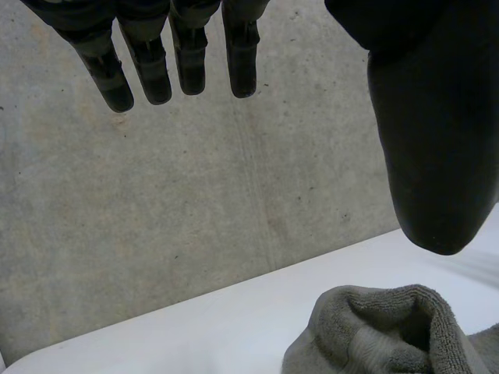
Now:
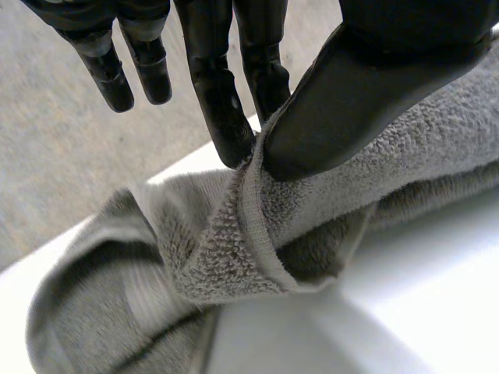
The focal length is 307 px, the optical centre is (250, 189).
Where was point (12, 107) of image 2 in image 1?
[100, 212]
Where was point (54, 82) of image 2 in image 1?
[140, 198]
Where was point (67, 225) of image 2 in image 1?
[100, 324]
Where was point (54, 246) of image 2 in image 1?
[82, 346]
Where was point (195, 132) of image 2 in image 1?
[243, 265]
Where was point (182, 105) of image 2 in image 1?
[239, 239]
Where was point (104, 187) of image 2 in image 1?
[146, 296]
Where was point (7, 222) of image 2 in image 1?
[52, 308]
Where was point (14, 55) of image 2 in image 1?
[118, 173]
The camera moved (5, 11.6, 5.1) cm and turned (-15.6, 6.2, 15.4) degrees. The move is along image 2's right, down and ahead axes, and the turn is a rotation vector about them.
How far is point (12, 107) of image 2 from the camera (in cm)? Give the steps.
Match in image 1: (100, 212)
Lens distortion: small
Corrected for the turn = (100, 212) rotated by (15.6, -6.2, -15.4) degrees = (58, 174)
Parallax in y = 174 − 107 = 67 px
Pixels from centre = 174 − 189 = -15 px
Depth = (focal length × move down − pixels from centre × move ahead) ÷ parallax = (307 × 11.6 − (-15) × 5.1) ÷ 67 = (3561.2 − (-76.5)) ÷ 67 = 3637.7 ÷ 67 = 54.3 cm
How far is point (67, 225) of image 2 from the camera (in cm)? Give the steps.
Match in image 1: (100, 324)
Lens distortion: small
Corrected for the turn = (100, 324) rotated by (15.6, -6.2, -15.4) degrees = (103, 275)
Parallax in y = 275 − 225 = 50 px
Pixels from centre = 275 − 189 = 86 px
Depth = (focal length × move down − pixels from centre × move ahead) ÷ parallax = (307 × 11.6 − 86 × 5.1) ÷ 50 = (3561.2 − 438.6) ÷ 50 = 3122.6 ÷ 50 = 62.5 cm
